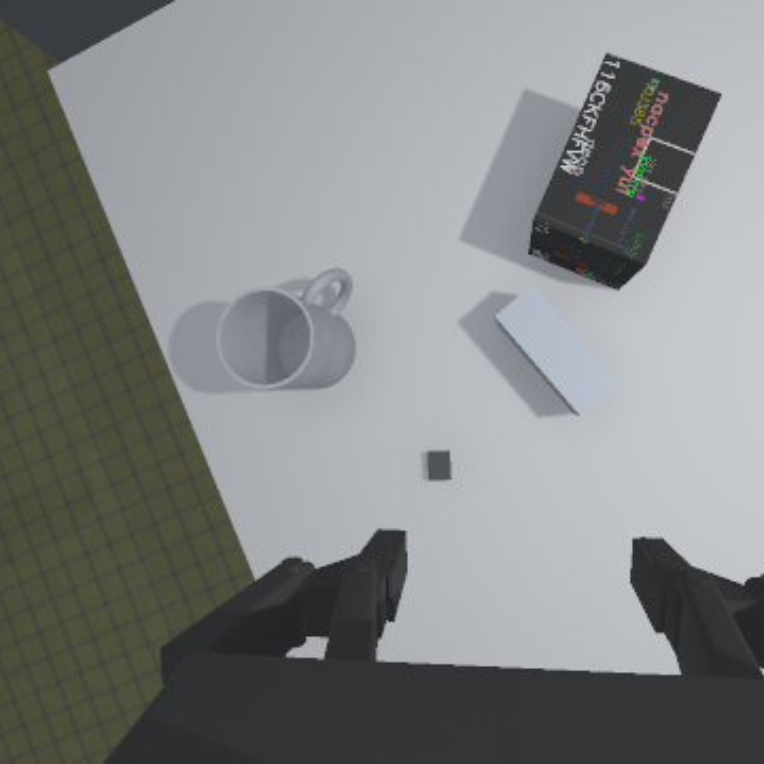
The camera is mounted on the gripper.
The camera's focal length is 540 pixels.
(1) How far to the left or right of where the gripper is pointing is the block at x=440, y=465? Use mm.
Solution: 46 mm to the left, roughly.
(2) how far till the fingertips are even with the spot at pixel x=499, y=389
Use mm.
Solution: About 346 mm.
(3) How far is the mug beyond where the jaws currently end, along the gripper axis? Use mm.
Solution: 361 mm or so.
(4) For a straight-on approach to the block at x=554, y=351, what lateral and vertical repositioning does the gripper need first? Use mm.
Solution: 47 mm to the right and 17 mm up.
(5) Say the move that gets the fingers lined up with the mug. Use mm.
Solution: Just 197 mm to the left and 21 mm up.
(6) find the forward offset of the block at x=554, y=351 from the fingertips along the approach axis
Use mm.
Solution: The block at x=554, y=351: 295 mm.
